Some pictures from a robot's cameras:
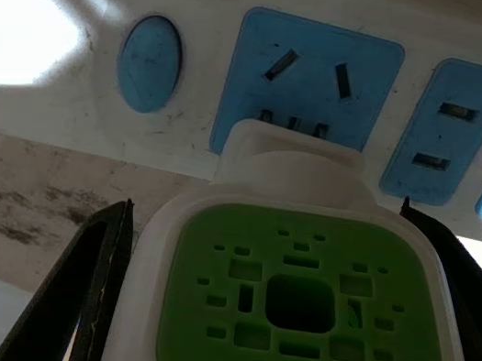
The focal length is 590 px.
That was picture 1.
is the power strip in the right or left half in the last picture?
Left

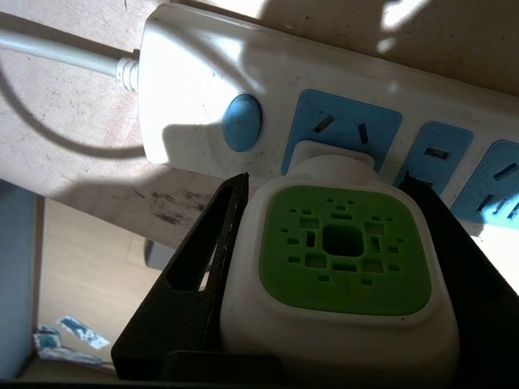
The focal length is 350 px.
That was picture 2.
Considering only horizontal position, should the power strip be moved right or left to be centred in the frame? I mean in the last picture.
Left

